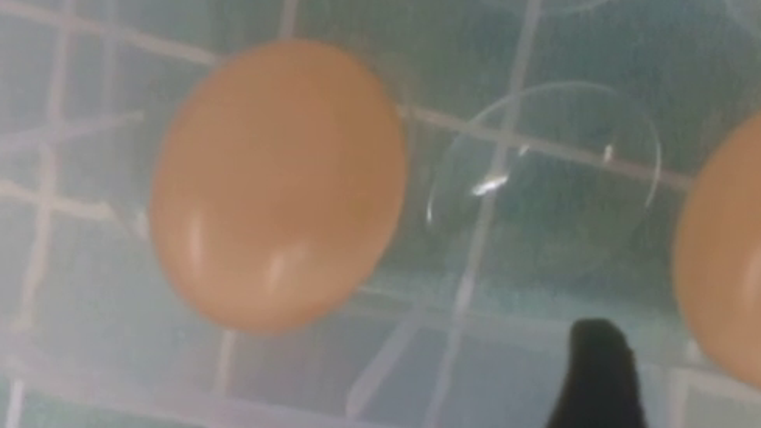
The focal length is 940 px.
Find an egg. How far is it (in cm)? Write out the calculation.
Pixel: (282, 168)
Edges: (243, 329), (315, 42)
Apparent span = √((315 − 243)² + (329 − 42)²) = 296 px
Real span ≈ 5.3 cm
Distance from the camera = focal length × real span / apparent span = 940 × 5.3 / 296 = 16.8 cm
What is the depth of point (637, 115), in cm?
18.5
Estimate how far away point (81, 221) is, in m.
0.213
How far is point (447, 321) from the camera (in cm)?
20.1
